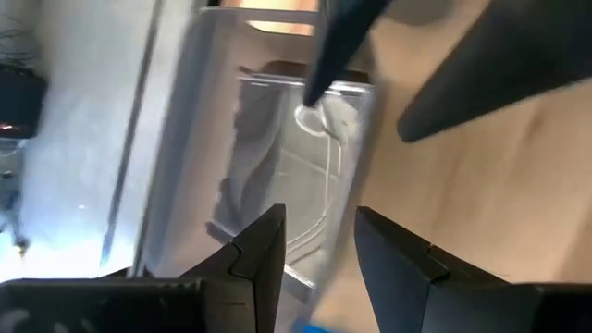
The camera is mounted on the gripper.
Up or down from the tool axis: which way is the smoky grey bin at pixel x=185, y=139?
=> down
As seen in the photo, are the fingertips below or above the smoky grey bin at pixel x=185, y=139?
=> below
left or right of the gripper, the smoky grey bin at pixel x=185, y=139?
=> left
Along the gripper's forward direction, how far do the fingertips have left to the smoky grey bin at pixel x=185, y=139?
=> roughly 216mm
